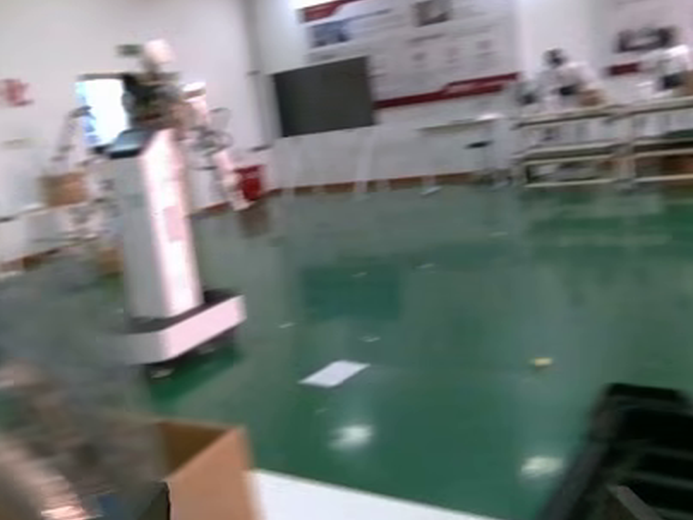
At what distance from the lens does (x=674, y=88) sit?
5.530 metres

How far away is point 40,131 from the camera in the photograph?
20.381 feet

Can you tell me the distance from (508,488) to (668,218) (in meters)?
3.315

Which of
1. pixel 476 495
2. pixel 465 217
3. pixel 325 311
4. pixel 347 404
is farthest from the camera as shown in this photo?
pixel 465 217

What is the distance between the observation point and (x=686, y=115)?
563.4 cm

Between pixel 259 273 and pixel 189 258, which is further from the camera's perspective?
pixel 259 273

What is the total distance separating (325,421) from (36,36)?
17.425 feet

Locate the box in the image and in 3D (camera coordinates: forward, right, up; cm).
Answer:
(198,495), at (54.7, -11.9, -18.8)

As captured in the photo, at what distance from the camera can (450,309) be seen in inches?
143.31

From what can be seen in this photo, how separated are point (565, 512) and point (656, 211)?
4.984 metres

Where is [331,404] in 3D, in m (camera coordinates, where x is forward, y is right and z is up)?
(2.761, -0.060, -0.581)

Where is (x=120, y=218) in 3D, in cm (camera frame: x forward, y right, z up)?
(322.2, -108.4, 19.9)

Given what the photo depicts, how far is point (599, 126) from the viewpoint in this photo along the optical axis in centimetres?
610.4

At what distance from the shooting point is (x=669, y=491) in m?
0.488

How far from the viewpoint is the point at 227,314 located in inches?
139.43

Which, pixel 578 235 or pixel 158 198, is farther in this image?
pixel 578 235

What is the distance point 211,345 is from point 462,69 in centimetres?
459.7

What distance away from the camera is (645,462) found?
526 millimetres
